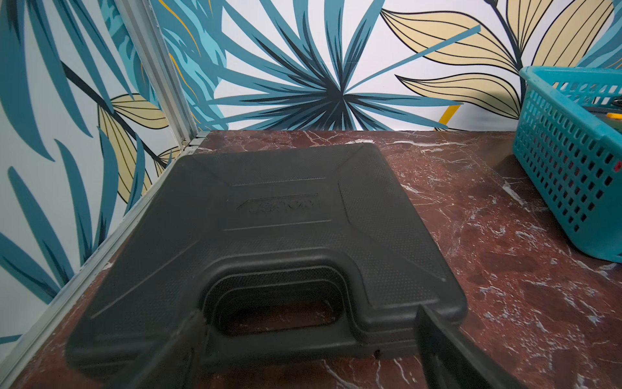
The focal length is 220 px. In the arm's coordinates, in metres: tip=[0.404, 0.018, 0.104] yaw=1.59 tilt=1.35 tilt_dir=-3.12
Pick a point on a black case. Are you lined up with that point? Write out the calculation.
Black case: pixel (286, 208)
Spot straight below the gripper: (310, 358)
Offset right in the image ≈ -0.019 m
Offset up in the image ≈ 0.090 m
Image right, in the arm's axes = (cos(yaw), sin(yaw)) = (cos(1.59), sin(1.59)) = (-0.019, 1.000)
Image up, in the arm's axes = (-sin(yaw), cos(yaw)) = (-1.000, -0.019)
Move = offset right × image right + offset up × image up = -0.019 × (-0.019, 1.000) + 0.090 × (-1.000, -0.019) = (-0.090, -0.021) m
Goal = tip + move = (0.404, 0.018) + (-0.090, -0.021) = (0.314, -0.003) m
Length of the move = √((-0.090)² + (-0.021)²) = 0.092 m
Lined up (within 0.02 m)? 0.092 ≥ 0.02, so no
